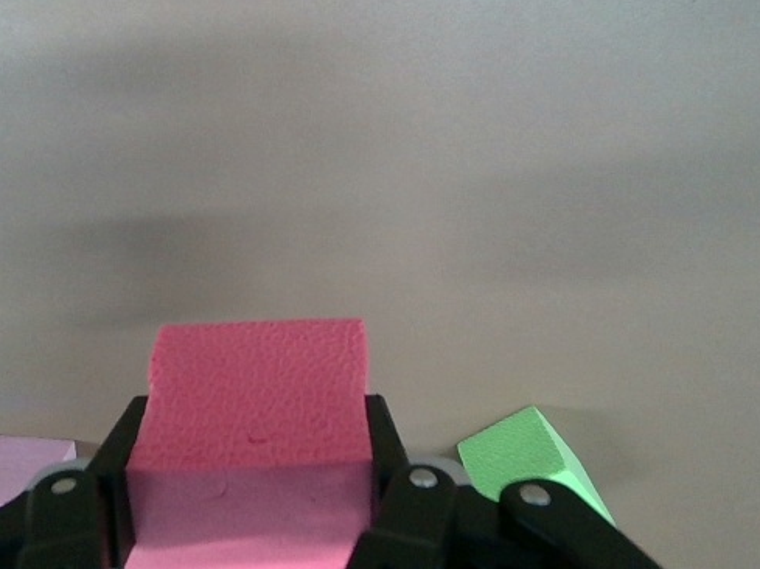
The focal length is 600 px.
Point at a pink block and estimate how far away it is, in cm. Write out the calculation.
Pixel: (252, 453)
Edge pixels: (137, 444), (369, 444)
Span in pixels = 369 − 137 = 232 px
True span ≈ 5.0 cm
Depth = focal length × true span ÷ span in pixels = 600 × 5.0 ÷ 232 = 12.9 cm
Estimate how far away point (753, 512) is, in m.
0.413
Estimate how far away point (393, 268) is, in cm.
36.9
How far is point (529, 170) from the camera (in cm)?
34.6
